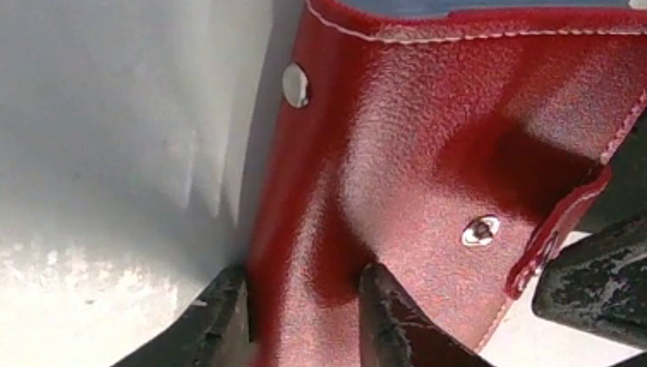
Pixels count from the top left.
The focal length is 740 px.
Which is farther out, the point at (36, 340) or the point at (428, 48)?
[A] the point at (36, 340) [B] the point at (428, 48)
A
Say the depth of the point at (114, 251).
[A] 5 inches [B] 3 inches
A
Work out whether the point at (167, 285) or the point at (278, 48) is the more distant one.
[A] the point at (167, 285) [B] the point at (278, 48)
A
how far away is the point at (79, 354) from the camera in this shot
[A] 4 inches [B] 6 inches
B
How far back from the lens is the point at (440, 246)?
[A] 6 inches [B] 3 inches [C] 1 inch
A
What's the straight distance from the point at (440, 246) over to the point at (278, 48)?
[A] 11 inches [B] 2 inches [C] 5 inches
B
